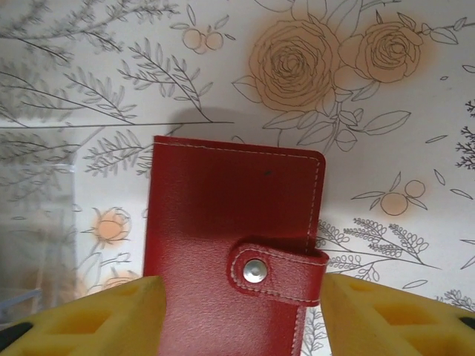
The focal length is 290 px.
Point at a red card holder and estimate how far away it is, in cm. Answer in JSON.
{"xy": [234, 207], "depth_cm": 12.1}
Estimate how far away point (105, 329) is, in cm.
6.1
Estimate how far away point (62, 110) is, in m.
0.144
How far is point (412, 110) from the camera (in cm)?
12.6
